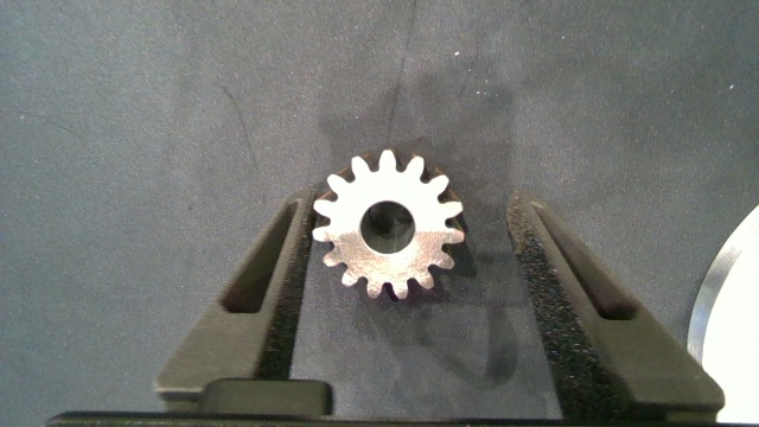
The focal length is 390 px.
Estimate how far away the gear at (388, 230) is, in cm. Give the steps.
Actual span ≈ 3.9 cm
Edge pixels: (386, 282), (392, 152)
Span in pixels = √((392 − 386)² + (282 − 152)²) = 130 px
Distance from the camera = focal length × actual span / span in pixels = 390 × 3.9 / 130 = 11.7 cm
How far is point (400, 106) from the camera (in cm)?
12.3
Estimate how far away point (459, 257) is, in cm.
13.2
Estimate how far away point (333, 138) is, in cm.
12.6
